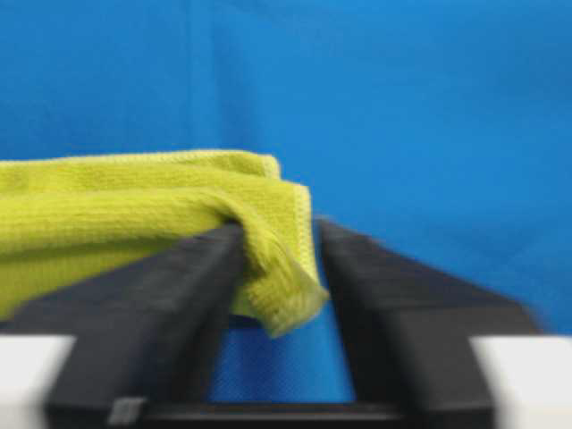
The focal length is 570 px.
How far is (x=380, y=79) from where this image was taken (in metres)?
0.282

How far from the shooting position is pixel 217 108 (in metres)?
0.259

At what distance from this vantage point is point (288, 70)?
0.910 ft

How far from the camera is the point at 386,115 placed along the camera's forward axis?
27.0 cm

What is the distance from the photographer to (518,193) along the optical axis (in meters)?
0.257

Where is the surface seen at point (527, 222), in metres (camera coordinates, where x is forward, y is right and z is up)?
(0.249, 0.111, -0.005)

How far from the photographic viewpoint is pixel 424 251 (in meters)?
0.235

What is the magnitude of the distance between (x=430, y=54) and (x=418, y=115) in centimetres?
4.4

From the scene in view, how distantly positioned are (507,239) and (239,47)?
154 mm

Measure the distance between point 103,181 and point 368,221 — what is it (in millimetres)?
108

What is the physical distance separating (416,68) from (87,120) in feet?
0.534

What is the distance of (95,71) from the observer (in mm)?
262

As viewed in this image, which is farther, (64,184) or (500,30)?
(500,30)

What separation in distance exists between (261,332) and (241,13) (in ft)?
0.562

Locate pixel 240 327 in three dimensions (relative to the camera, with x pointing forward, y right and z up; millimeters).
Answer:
(205, -12, -42)

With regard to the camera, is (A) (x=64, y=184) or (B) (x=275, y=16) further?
(B) (x=275, y=16)

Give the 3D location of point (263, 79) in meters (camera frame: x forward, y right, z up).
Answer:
(0.272, -0.006, 0.063)

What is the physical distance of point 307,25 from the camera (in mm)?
295

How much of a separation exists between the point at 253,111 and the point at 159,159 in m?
0.057

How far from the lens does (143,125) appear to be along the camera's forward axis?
0.249 meters
